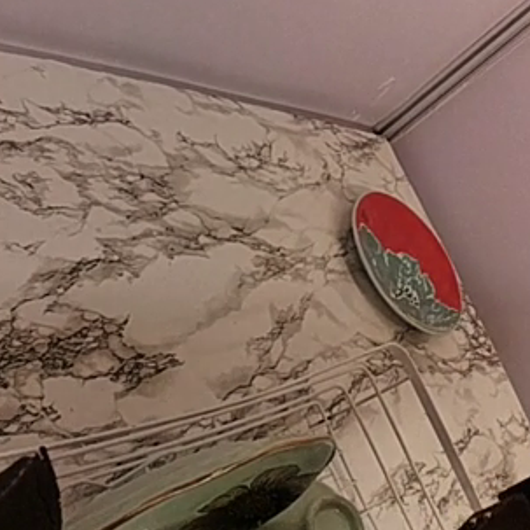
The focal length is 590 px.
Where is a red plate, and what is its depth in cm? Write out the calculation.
Pixel: (410, 261)
Opposite edges: (366, 192), (444, 331)
Size in the image = sqrt((444 - 366)**2 + (331 - 192)**2) = 159 px
Actual size ~ 21.0 cm
Distance = focal length * actual size / size in the image = 590 * 21.0 / 159 = 77.9 cm
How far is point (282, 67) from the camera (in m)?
0.774
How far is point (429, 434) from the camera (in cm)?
61.6
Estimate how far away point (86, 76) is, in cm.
57.7
